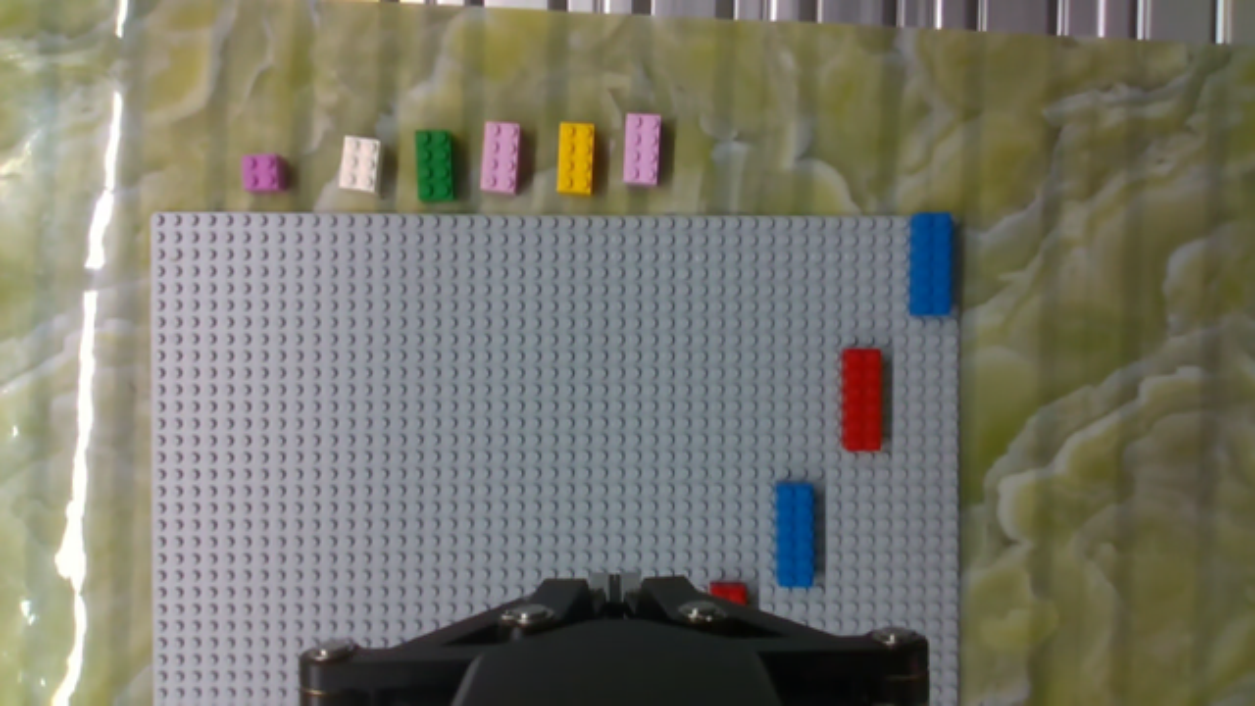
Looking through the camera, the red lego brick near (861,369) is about 41.2 centimetres away.
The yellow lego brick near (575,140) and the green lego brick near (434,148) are 6.6 centimetres apart.
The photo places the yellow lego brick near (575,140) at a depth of 41.5 centimetres.
